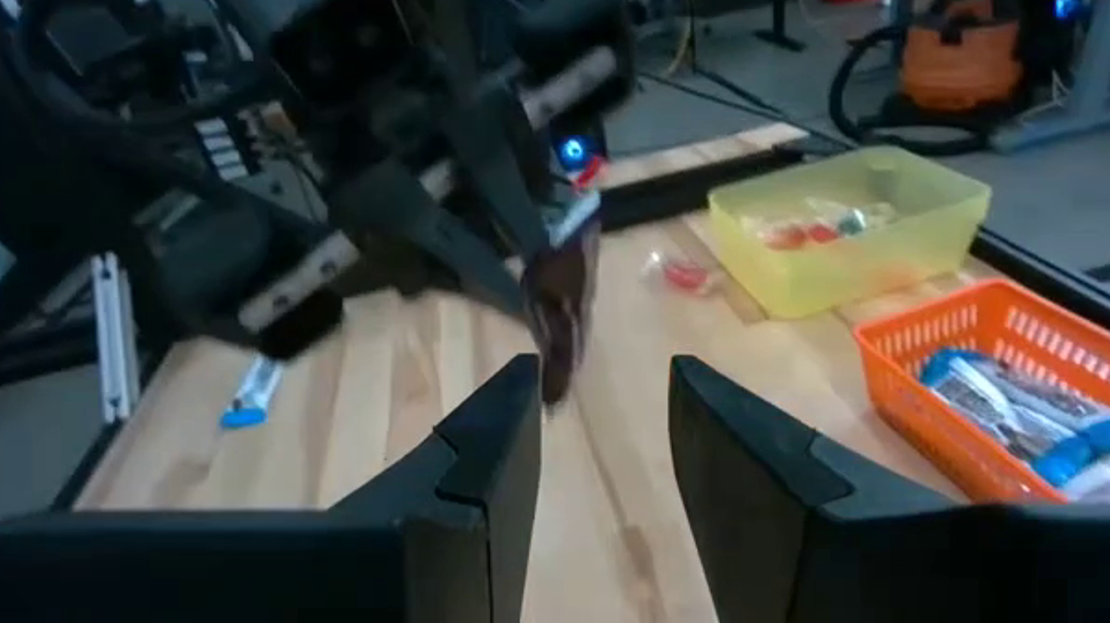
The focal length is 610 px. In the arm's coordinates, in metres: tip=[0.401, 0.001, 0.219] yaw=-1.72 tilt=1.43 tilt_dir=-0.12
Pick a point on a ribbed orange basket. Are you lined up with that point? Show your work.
Ribbed orange basket: at (994, 318)
Spot straight below the gripper: below the picture
Gap right in the picture ≈ 0.232 m
Gap up in the picture ≈ 0.236 m
Picture right, in the arm's axes = (cos(yaw), sin(yaw)) = (cos(-1.72), sin(-1.72)) = (-0.149, -0.989)
Picture up, in the arm's axes = (-sin(yaw), cos(yaw)) = (0.989, -0.149)
Move = gap right × picture right + gap up × picture up = 0.232 × (-0.149, -0.989) + 0.236 × (0.989, -0.149) = (0.199, -0.265) m
Target = tip + move = (0.401, 0.001) + (0.199, -0.265) = (0.600, -0.264) m
Length of the move = √(0.199² + (-0.265)²) = 0.331 m
Lined up (within 0.02 m)? 0.331 ≥ 0.02, so no
